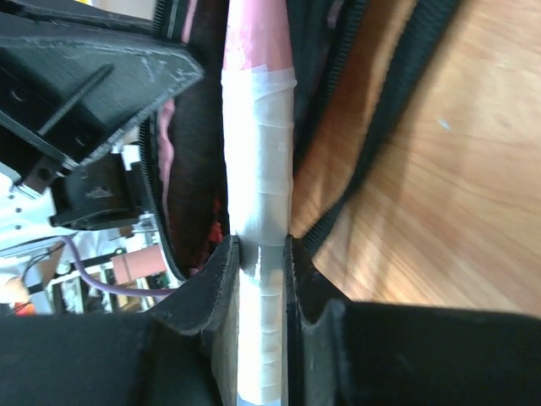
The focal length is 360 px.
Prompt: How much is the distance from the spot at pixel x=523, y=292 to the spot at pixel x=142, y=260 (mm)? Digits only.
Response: 885

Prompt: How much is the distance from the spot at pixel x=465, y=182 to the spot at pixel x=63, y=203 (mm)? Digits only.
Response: 394

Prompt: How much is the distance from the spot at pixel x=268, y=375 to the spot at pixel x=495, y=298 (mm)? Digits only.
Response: 95

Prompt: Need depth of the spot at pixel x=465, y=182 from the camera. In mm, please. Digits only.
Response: 116

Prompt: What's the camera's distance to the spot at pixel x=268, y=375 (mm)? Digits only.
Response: 157

